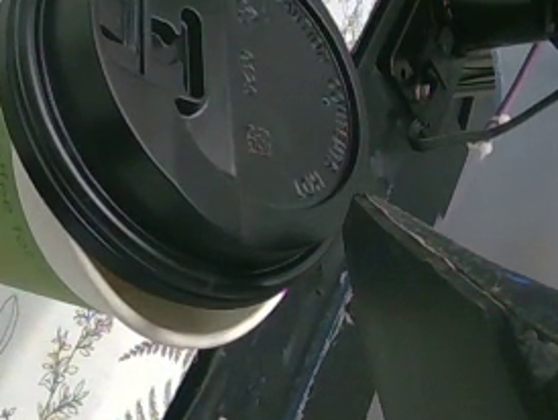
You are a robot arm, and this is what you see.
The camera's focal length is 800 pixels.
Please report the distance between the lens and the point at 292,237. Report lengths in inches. 6.5 in
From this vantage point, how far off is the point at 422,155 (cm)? 50.6 cm
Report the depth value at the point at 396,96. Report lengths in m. 0.479 m
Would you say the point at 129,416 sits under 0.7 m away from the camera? yes
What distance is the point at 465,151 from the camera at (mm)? 559 mm
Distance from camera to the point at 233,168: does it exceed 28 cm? no
